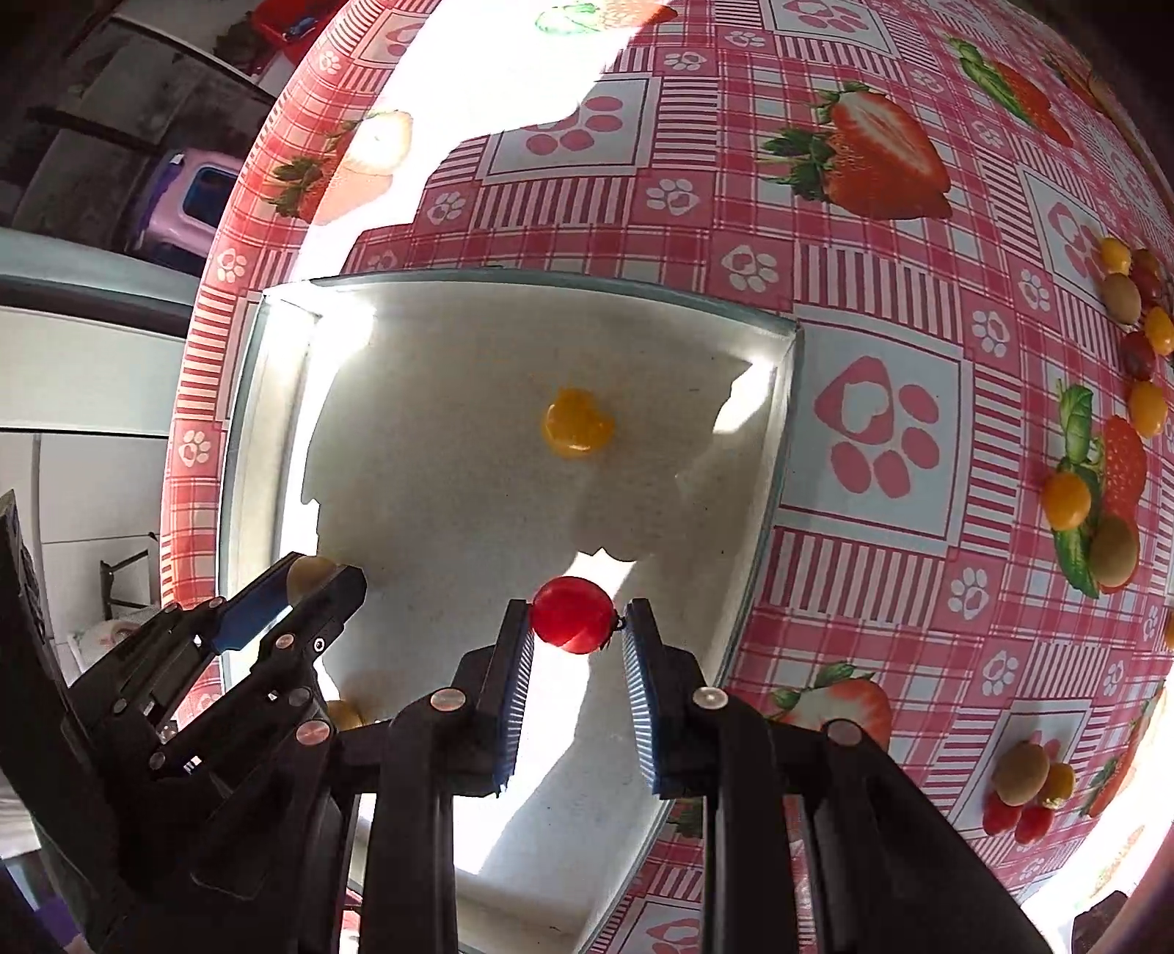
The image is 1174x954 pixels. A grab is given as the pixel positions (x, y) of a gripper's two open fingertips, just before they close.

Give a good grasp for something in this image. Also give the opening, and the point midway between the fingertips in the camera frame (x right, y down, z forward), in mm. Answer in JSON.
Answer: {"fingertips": [[553, 487], [615, 371]], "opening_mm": 41, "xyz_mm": [3, -22, 140]}

